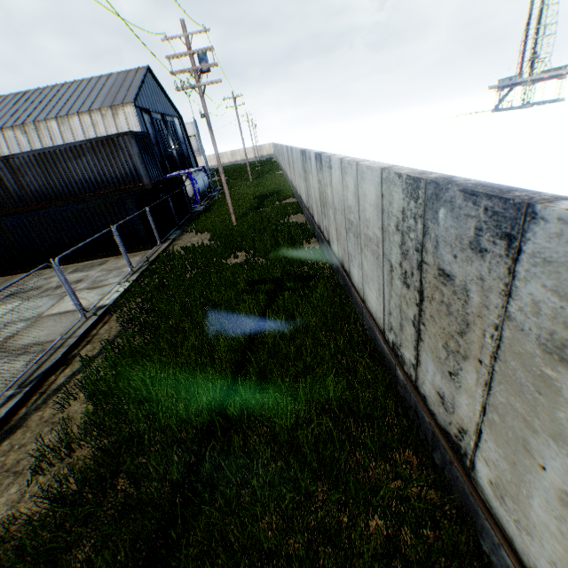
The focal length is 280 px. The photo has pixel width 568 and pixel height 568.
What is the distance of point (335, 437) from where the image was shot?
163 inches

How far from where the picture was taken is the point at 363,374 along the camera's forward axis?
16.4ft

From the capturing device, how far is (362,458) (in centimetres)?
409

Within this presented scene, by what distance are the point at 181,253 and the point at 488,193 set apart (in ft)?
48.1

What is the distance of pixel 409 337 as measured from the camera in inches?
158

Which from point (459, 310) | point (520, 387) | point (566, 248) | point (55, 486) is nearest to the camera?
point (566, 248)

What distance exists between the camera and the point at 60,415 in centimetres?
610

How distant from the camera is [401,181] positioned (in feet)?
11.1

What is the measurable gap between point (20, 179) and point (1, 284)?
6.15 meters

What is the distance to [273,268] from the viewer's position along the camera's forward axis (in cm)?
976

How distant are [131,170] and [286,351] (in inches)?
617

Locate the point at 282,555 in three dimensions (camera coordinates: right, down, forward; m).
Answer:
(-0.02, 3.17, 3.32)

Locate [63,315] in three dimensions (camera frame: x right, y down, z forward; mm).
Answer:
(-7905, 1129, 10180)

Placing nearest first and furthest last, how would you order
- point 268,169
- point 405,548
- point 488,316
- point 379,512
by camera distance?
point 488,316 < point 405,548 < point 379,512 < point 268,169

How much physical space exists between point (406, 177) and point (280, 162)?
40531 mm

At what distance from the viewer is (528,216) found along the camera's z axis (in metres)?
1.74

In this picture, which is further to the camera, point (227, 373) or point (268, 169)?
point (268, 169)

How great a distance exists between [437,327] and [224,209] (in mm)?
20650

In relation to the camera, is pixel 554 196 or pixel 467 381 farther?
pixel 467 381

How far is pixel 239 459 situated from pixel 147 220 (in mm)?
15094

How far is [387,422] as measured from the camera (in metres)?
4.45

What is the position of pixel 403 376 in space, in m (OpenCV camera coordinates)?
(1.88, 1.46, 4.47)
